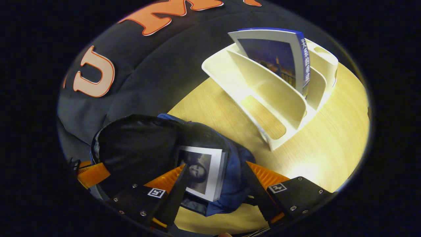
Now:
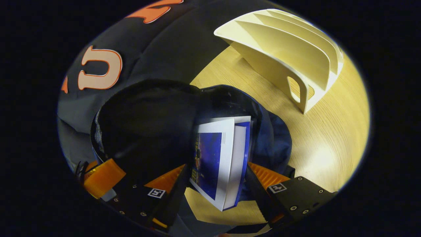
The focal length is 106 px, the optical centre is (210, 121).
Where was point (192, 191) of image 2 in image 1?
hidden
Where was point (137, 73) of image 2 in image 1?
[128, 89]
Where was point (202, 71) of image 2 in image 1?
[187, 95]
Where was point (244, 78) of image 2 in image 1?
[223, 109]
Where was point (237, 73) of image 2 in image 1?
[218, 104]
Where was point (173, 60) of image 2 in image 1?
[162, 82]
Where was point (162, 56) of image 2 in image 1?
[153, 76]
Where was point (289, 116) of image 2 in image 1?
[257, 149]
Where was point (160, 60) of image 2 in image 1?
[150, 80]
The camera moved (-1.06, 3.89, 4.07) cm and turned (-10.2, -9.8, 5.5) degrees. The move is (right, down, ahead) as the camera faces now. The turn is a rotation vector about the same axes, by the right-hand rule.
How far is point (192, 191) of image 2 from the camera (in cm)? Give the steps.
Same point in image 1: hidden, so can't triangulate
Estimated depth ≈ 31.8 cm
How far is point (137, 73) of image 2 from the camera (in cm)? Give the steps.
Same point in image 1: (128, 89)
Lens distortion: too large to triangulate
Estimated depth ≈ 31.1 cm
